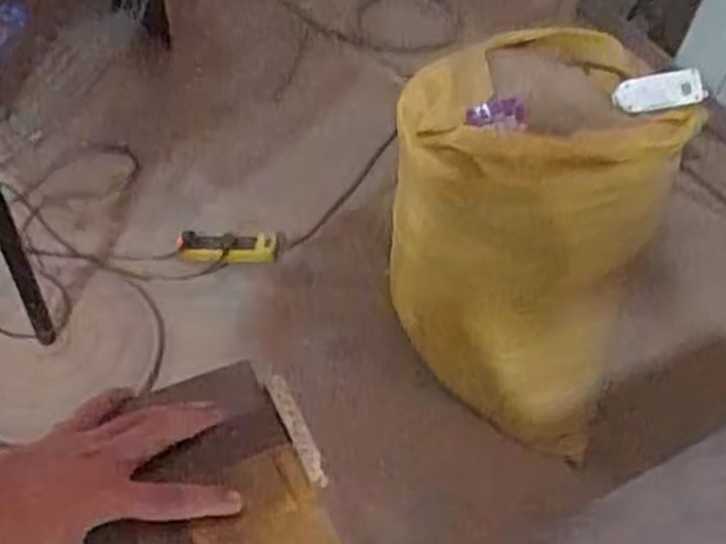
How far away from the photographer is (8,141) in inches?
46.34

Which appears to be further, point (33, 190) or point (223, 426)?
point (33, 190)

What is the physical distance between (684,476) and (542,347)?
0.88 metres

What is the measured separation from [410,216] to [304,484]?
0.87 m

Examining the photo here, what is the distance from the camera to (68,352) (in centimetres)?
163.6

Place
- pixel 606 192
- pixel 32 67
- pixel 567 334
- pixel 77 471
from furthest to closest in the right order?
pixel 567 334, pixel 606 192, pixel 32 67, pixel 77 471

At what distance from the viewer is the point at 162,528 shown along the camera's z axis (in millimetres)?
528

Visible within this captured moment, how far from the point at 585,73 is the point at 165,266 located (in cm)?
90.6

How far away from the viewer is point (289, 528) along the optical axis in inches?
21.15

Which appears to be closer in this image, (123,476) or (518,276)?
(123,476)

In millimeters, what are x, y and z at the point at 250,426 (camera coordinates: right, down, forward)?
(-71, 98, 570)

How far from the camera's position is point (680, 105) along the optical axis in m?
1.32

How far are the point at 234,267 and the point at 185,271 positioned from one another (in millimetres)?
106

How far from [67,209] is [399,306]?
0.77 meters

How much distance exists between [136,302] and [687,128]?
3.267 ft

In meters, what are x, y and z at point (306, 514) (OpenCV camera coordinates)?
(-0.034, 0.146, 0.546)

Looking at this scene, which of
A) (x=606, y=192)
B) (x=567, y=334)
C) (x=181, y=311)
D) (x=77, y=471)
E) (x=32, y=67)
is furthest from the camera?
(x=181, y=311)

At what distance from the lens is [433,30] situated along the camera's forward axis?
2551 millimetres

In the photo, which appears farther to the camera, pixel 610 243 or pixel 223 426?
pixel 610 243

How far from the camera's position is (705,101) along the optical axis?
1350 mm

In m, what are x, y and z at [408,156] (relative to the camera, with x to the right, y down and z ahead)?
(0.067, -0.170, 1.318)

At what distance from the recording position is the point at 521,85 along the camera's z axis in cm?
148.9

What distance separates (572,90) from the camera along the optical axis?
146.5 cm
